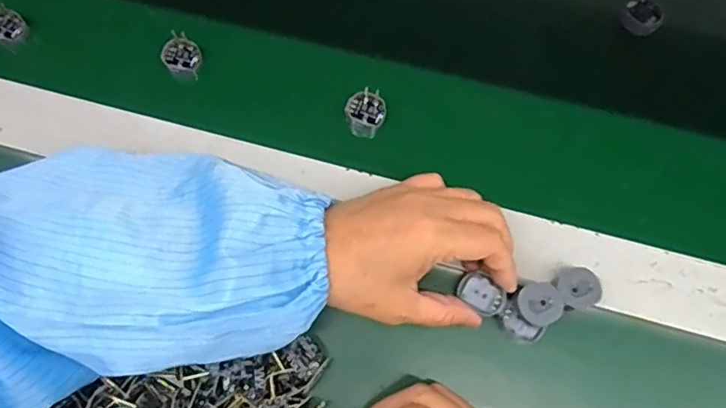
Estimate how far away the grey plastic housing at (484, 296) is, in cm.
35.6
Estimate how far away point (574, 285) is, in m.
0.352
